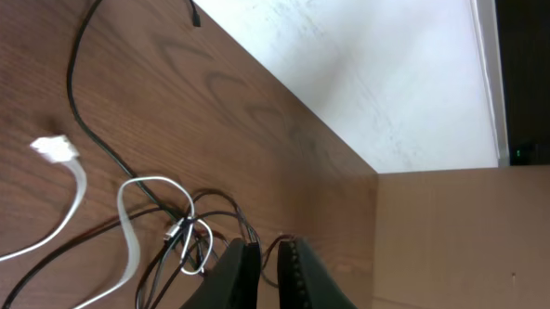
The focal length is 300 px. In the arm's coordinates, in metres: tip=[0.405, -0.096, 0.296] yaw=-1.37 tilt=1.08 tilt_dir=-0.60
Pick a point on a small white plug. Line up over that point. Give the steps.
Small white plug: at (56, 148)
Going straight down, the gripper lands at: (1, 221)
Error right in the image ≈ 0.031 m
Error up in the image ≈ 0.074 m
Image right, in the arm's axes = (cos(yaw), sin(yaw)) = (cos(-1.37), sin(-1.37)) = (0.199, -0.980)
Image up, in the arm's axes = (-sin(yaw), cos(yaw)) = (0.980, 0.199)
Move = error right * image right + error up * image up = 0.031 * (0.199, -0.980) + 0.074 * (0.980, 0.199) = (0.079, -0.016) m
Goal = tip + move = (0.405, -0.096) + (0.079, -0.016) = (0.484, -0.112) m
Length of the move = sqrt(0.079^2 + (-0.016)^2) = 0.081 m
Lined up before the move (within 0.02 m)? 0.081 >= 0.02, so no
